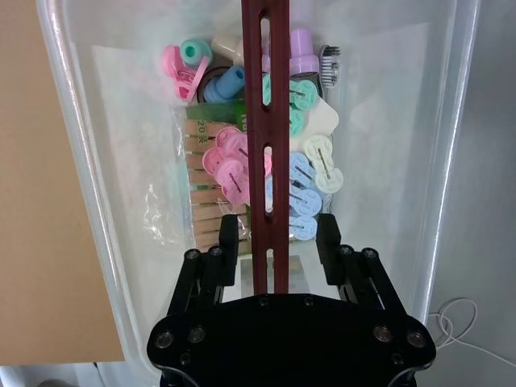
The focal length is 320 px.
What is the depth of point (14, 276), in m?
0.406
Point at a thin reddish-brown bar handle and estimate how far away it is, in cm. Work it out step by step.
Position in the image: (268, 121)
Edge pixels: (248, 147), (288, 146)
Apparent size = √((288 - 248)² + (147 - 146)²) = 40 px
Actual size ≈ 1.9 cm
Distance from the camera = focal length × actual size / apparent size = 320 × 1.9 / 40 = 15.2 cm
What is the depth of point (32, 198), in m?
0.369
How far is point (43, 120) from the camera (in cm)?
33.7
